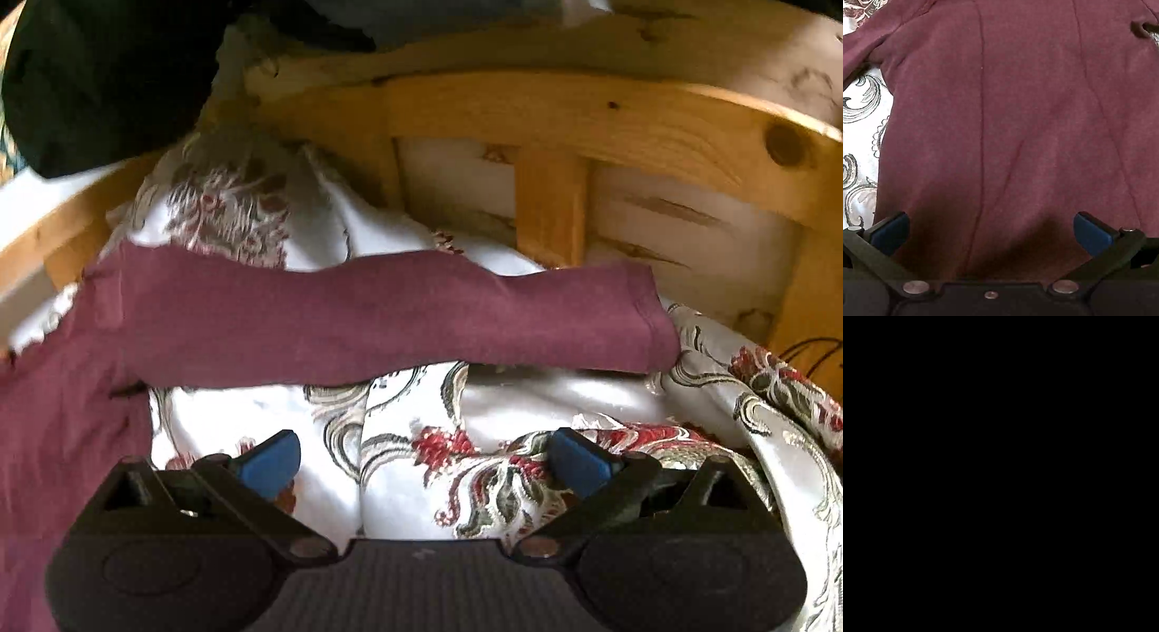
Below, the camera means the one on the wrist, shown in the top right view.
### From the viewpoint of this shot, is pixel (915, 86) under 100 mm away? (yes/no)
No.

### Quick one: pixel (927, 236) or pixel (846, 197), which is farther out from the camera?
Pixel (846, 197).

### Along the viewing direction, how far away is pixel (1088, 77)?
About 248 mm.

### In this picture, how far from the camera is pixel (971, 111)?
About 228 mm.

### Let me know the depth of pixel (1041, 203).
About 178 mm.

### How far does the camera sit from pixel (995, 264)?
About 157 mm.

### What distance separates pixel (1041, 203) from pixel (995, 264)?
About 53 mm.

